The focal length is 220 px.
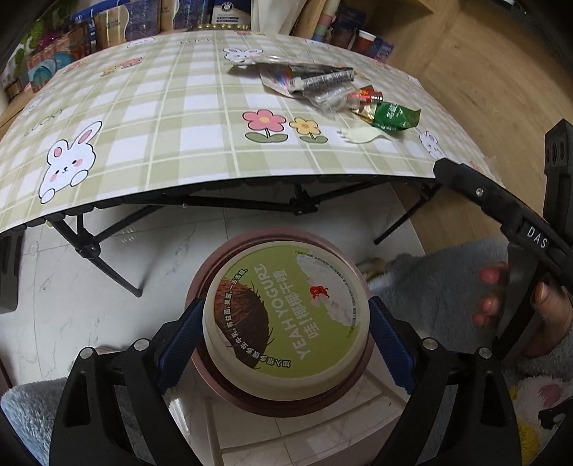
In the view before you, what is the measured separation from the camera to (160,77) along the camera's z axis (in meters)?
0.195

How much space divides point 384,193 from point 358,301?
3.150 feet

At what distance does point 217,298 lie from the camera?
9.8 centimetres

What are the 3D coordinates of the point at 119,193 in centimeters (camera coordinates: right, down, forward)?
(-11.5, -3.2, 12.0)

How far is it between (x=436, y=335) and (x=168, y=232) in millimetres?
716

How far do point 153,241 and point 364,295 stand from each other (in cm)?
65.4

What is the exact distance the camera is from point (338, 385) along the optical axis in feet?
0.780

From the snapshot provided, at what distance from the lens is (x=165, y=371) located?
2.34 inches

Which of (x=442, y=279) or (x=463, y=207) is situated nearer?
(x=442, y=279)

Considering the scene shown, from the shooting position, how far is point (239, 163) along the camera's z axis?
0.154 meters

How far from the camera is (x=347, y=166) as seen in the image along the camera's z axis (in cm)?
18.3

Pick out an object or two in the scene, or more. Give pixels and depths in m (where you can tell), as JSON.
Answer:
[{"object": "green wrapper", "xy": [394, 117], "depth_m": 0.216}, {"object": "round yogurt cup", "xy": [287, 319], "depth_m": 0.095}, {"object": "fork", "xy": [362, 136], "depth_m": 0.211}, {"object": "pink-rimmed bin", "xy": [251, 238]}]

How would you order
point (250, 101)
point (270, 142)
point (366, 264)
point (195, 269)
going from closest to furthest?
point (270, 142)
point (250, 101)
point (195, 269)
point (366, 264)

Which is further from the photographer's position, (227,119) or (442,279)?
(442,279)

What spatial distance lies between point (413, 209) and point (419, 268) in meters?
0.296

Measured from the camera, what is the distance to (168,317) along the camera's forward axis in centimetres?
51.0

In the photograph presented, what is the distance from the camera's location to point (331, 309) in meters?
0.101

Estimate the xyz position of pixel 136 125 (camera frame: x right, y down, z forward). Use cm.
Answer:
(-13.7, -10.4, 14.9)
